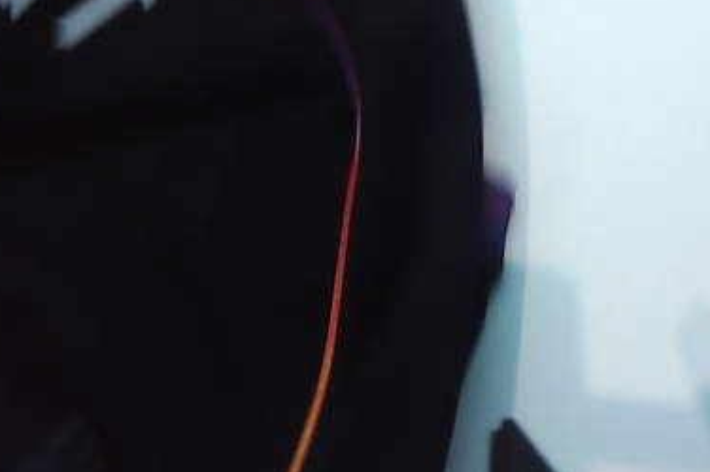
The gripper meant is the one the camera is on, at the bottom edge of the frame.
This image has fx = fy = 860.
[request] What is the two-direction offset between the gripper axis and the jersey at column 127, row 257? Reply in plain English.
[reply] It's 7 centimetres to the left and 9 centimetres down.
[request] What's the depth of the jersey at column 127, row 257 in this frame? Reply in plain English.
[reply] The depth is 26 centimetres.
